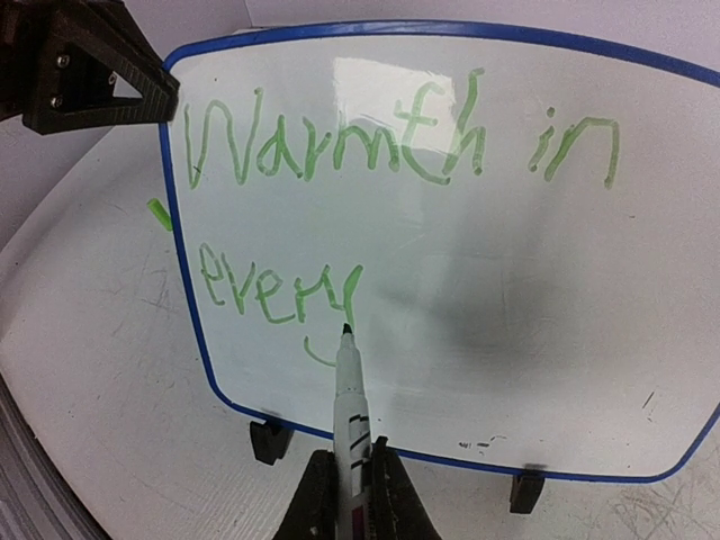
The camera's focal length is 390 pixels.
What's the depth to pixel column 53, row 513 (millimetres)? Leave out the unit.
210

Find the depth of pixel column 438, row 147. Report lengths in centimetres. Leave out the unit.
13.2

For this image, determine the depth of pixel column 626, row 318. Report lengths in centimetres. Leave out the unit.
13.5

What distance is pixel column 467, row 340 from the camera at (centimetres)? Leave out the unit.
16.2

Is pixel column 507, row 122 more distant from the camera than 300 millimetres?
no

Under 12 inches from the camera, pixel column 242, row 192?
yes

